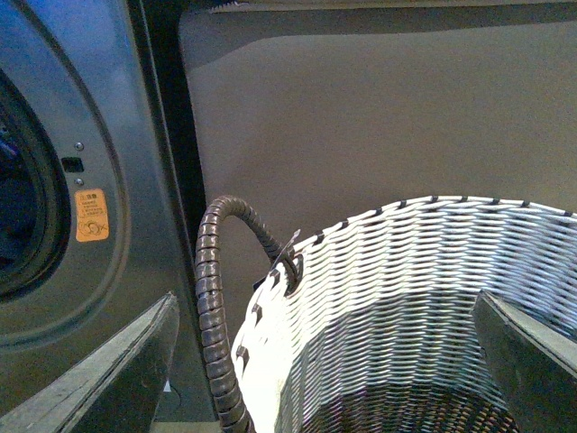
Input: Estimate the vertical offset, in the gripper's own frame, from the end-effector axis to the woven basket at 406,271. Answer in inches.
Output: For the arm to point straight at the woven basket at 406,271, its up/down shift in the gripper's frame is 6.9 in down.
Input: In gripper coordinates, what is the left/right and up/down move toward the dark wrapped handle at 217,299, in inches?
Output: Move the gripper 1.5 in to the left and 1.5 in down.
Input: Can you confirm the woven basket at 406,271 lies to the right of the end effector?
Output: Yes
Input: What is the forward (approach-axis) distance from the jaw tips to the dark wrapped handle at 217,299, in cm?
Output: About 4.3 cm, forward only.
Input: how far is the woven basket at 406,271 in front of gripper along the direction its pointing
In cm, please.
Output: Something like 23.6 cm.
